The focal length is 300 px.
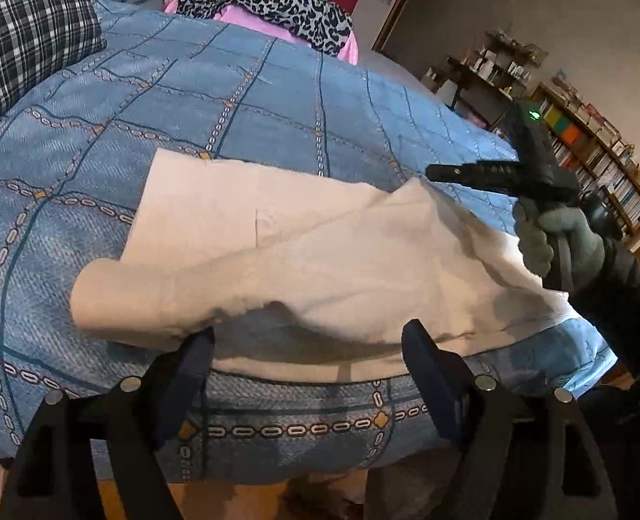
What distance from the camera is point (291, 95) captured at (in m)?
0.450

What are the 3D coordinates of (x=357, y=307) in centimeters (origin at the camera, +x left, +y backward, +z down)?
(-2.2, -16.9, 2.8)

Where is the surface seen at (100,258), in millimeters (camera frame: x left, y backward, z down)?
(133, -143, 0)

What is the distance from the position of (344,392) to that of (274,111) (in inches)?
14.64

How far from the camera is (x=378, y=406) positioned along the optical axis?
0.626ft

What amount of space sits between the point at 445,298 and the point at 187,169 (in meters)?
0.242

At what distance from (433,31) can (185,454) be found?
4.862 m

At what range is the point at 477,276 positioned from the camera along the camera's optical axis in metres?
0.296

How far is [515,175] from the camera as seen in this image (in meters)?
0.241

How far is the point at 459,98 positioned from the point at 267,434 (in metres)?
4.140

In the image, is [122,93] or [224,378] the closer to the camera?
[224,378]

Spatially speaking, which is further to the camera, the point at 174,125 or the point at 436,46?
the point at 436,46

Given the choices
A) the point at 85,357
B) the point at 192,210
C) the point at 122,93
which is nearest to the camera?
the point at 85,357

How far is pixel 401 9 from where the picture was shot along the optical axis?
10.638 feet

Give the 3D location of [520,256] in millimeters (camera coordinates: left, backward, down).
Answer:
(-310, -378, -2)

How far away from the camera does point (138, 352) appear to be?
13.2cm

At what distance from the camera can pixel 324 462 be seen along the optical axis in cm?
16.1

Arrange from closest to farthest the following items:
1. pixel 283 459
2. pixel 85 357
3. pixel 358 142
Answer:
pixel 85 357 < pixel 283 459 < pixel 358 142

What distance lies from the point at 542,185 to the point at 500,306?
0.143 m

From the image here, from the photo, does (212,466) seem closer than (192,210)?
Yes

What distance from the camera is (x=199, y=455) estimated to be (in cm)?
12.6

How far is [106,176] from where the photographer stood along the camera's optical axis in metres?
0.197

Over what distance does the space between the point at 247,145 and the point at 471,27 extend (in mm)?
4297
